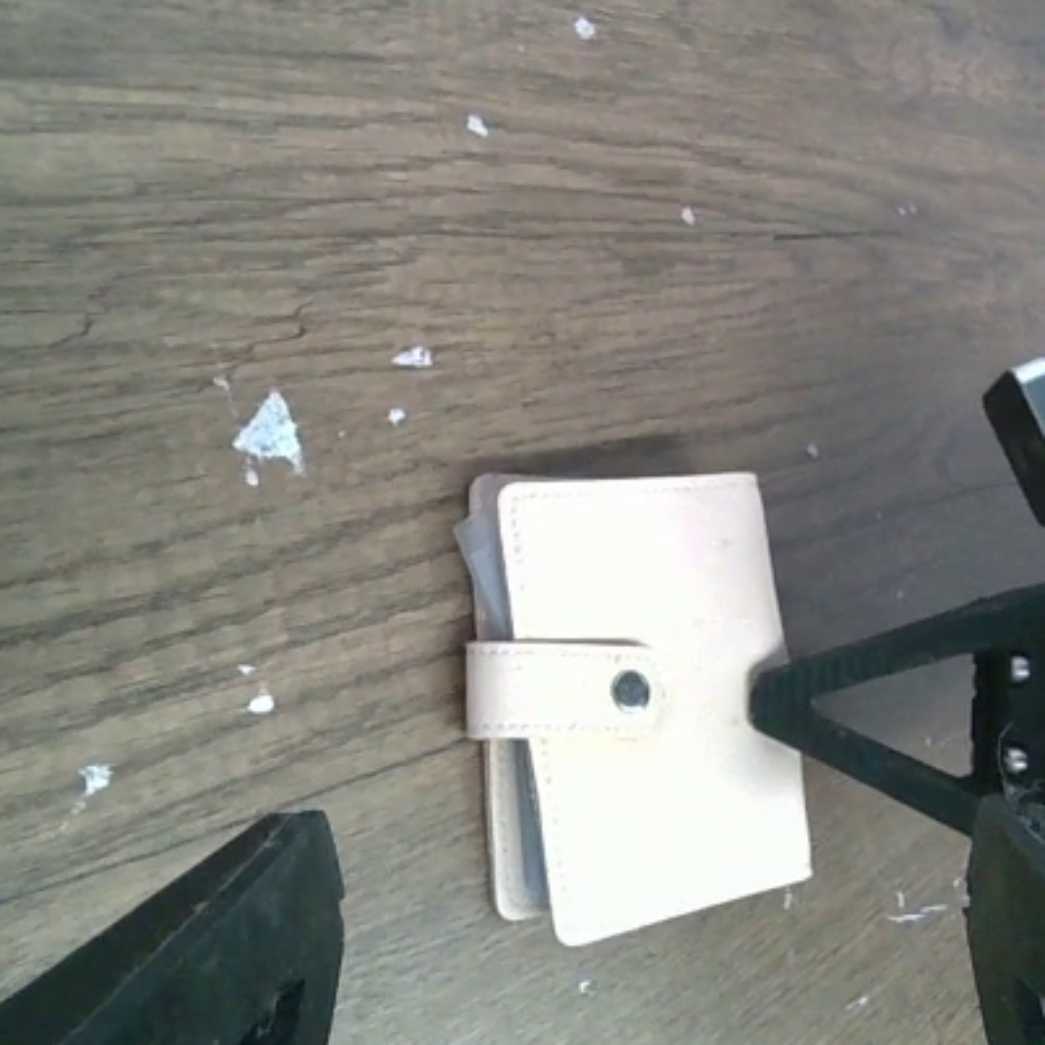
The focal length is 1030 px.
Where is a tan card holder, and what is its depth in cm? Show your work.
Position in the image: (642, 806)
Endpoints: (598, 484), (657, 920)
Size in pixels = √((657 − 598)² + (920 − 484)²) = 440 px
True size ≈ 10.3 cm
Distance = focal length × true size / size in pixels = 1030 × 10.3 / 440 = 24.1 cm
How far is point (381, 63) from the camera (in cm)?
26.7
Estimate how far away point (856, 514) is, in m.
0.342
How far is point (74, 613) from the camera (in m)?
0.193
